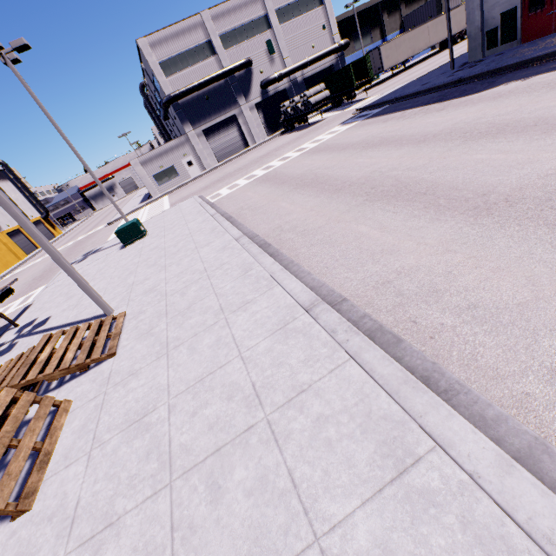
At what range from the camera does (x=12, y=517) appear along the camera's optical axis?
3.57 meters

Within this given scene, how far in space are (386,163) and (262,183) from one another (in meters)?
7.82

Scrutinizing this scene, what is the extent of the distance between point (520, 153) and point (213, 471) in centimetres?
869

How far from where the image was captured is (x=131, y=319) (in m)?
7.25

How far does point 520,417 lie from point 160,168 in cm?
4095

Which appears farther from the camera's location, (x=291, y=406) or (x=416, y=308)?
(x=416, y=308)

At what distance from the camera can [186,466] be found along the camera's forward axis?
10.4 ft

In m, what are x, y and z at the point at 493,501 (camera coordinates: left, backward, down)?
(-1.52, -1.97, 1.59)

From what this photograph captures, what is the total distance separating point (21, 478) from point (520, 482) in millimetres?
6160

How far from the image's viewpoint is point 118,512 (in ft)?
10.1

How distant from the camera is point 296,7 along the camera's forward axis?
3547 cm

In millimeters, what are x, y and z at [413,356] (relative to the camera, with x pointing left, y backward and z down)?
(-1623, -3340, 945)

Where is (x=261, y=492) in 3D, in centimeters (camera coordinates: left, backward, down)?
(15, -264, 203)

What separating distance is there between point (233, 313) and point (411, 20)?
68081 millimetres

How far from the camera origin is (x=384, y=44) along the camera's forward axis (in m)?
34.2

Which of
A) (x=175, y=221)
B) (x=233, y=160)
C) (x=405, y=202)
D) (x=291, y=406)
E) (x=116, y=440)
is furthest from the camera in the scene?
(x=233, y=160)

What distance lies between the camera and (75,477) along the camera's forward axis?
373cm

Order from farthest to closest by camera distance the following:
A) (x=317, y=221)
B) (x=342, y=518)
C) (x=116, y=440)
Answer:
1. (x=317, y=221)
2. (x=116, y=440)
3. (x=342, y=518)

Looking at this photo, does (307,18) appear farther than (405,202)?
Yes

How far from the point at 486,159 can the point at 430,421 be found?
7130 millimetres

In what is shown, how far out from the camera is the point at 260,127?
127ft

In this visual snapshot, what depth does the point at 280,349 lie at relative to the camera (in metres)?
4.08

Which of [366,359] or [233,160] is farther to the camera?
[233,160]
